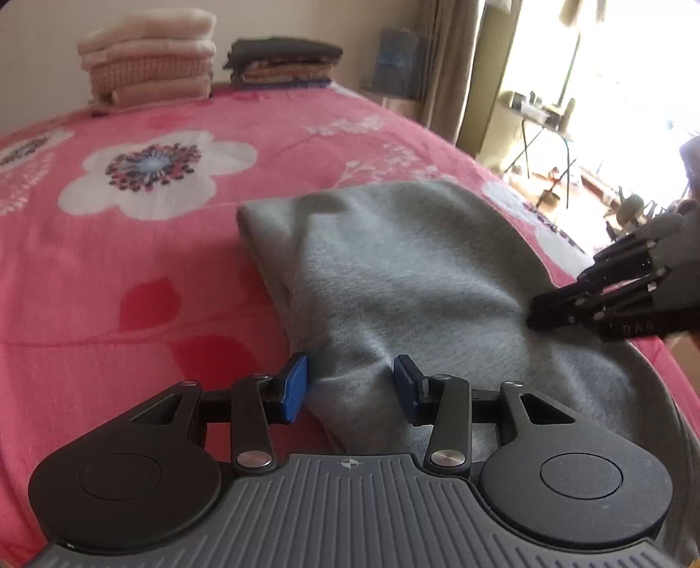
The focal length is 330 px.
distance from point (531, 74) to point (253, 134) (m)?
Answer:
approx. 2.00 meters
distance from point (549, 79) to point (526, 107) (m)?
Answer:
approx. 0.48 meters
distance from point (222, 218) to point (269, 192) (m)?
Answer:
approx. 0.06 meters
